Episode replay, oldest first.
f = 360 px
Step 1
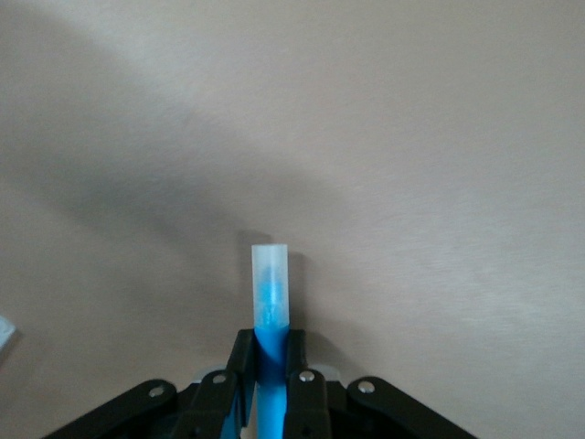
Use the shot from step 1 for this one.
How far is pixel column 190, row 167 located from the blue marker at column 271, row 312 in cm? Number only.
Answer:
8.1
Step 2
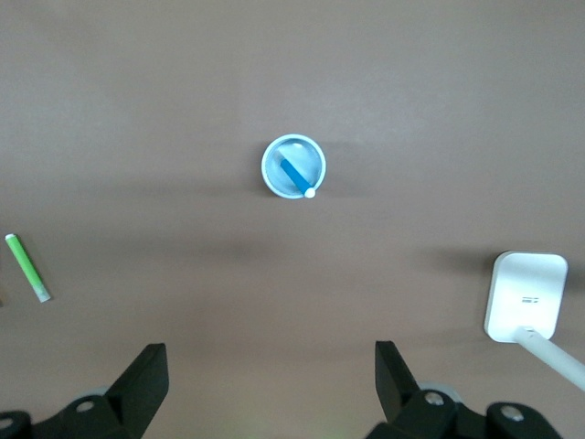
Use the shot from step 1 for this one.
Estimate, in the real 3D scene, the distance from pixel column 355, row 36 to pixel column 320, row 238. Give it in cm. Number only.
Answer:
9.9
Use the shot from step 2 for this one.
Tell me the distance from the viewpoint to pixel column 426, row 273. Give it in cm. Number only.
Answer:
62.7
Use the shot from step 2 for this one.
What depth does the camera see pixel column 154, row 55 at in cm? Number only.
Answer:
55.8
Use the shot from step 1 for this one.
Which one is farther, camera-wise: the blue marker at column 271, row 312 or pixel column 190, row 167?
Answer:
pixel column 190, row 167
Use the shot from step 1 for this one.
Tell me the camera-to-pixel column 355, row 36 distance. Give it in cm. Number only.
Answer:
16.9
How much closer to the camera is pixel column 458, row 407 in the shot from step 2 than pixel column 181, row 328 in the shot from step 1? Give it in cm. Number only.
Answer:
7.1
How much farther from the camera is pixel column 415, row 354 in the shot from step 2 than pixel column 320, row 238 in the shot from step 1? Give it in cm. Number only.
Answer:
49.1
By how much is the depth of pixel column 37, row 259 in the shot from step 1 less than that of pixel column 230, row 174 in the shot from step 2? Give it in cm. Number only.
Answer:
41.5
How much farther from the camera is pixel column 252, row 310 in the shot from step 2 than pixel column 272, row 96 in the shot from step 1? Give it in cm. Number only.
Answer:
47.4
